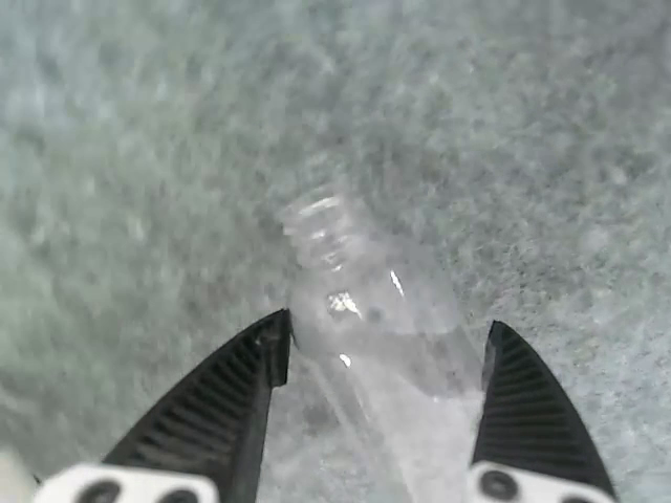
Which sits in front relative to the camera, the spot at x=149, y=459 or the spot at x=15, y=176? Tell me briefly. Closer: the spot at x=149, y=459
Give me the depth of the spot at x=34, y=42. Tell me briefly. Estimated at 11.2 centimetres.
From where the camera sits, does the spot at x=574, y=97 lie nearer than the spot at x=339, y=422? Yes or no? Yes
Tell me how far into the scene the spot at x=632, y=308 sits, measured from the camera. Tell me briefly. That's 15.3 centimetres.
What's the distance to the spot at x=195, y=325 from the camera position? Tell me briefly. 14.4 centimetres or so.
Distance from the spot at x=149, y=459 to the spot at x=195, y=325? Tell me briefly. Roughly 6.7 centimetres in a straight line.
